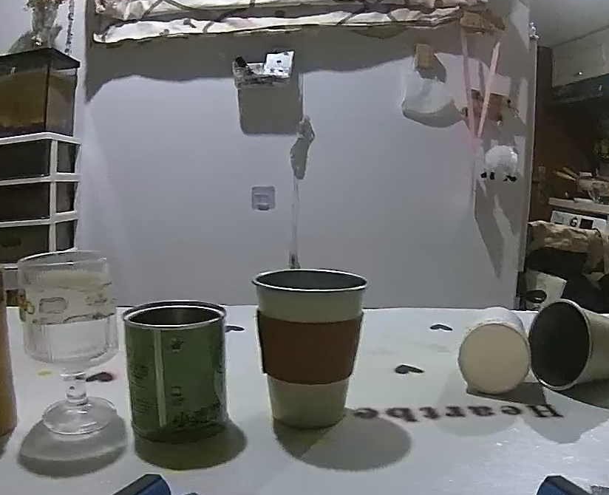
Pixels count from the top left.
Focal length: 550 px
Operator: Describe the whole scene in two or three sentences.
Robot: A white table holds a clear stemmed goblet, a green tin and a pale cup with a brown sleeve, while two more containers lie on their sides to the right. Dark hearts and some lettering are printed on the tabletop. Behind it is a plain pale wall with a few things attached, and there are stacked drawers on the left.
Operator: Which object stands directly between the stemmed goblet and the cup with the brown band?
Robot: The green tin
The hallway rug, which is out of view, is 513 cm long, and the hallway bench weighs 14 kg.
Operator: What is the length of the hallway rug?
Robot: The hallway rug is 513 cm long.
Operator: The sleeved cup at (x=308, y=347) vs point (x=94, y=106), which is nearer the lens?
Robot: sleeved cup at (x=308, y=347)
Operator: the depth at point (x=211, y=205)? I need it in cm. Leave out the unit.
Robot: 134.6
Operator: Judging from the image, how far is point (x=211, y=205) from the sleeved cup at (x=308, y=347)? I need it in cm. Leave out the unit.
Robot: 101.7
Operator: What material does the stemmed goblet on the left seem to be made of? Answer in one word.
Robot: Glass
